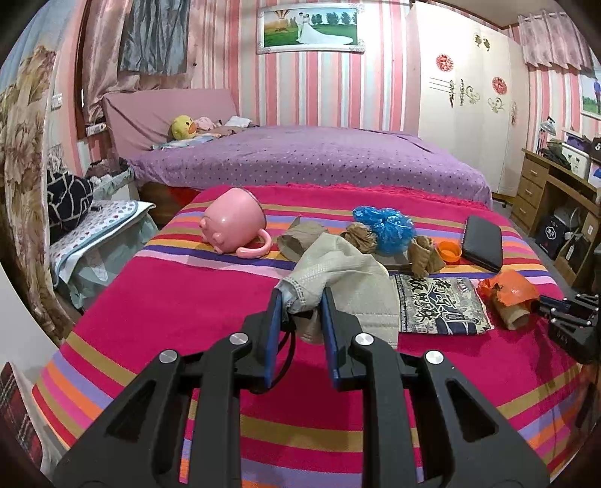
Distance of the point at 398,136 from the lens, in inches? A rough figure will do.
76in

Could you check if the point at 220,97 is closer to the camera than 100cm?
no

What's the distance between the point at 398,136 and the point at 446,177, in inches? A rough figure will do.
51in

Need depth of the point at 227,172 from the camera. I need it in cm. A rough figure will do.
106cm

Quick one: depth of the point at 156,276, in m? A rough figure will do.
0.26m

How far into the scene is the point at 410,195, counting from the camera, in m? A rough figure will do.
0.44m

